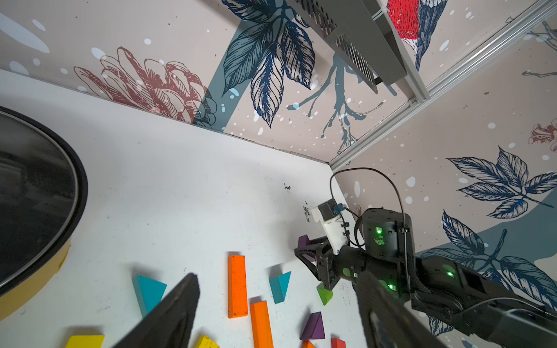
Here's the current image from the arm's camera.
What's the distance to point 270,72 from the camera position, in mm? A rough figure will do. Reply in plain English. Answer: I'd estimate 480 mm.
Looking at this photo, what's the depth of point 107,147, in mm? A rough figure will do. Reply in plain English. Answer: Around 331 mm.
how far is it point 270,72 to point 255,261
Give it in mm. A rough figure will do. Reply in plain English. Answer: I get 409 mm.
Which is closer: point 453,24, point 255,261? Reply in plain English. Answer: Point 255,261 is nearer the lens.
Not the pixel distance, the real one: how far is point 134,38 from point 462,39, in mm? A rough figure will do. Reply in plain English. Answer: I'd say 829 mm.
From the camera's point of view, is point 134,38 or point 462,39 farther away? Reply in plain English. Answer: Point 462,39 is the more distant one.
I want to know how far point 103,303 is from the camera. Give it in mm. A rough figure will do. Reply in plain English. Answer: Around 236 mm.
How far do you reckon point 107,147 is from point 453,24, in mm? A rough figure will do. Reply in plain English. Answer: Roughly 845 mm in a straight line.
